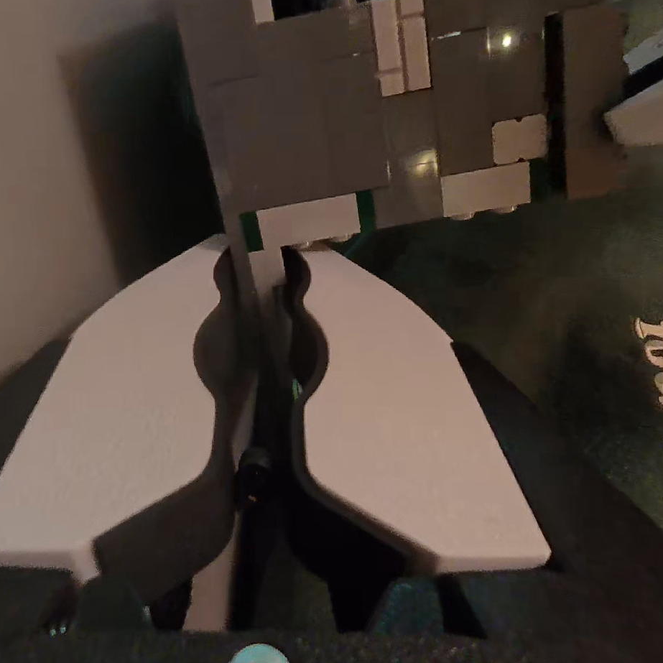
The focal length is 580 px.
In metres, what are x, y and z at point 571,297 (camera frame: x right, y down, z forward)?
(0.088, -0.014, 0.230)

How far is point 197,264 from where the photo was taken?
0.110m

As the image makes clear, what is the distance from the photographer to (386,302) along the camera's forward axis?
105 millimetres

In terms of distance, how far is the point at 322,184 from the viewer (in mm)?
108

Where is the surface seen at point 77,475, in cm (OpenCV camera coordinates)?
(-3.2, 1.8, 7.0)

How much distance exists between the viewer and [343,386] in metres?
0.087

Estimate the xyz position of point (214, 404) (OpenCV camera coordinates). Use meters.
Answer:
(-0.017, 0.010, 0.082)

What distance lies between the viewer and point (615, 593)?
6.7 cm

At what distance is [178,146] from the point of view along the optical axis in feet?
0.519

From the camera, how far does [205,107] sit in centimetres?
10.1

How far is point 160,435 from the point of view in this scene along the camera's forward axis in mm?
76

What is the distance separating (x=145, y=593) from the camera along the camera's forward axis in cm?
7.0
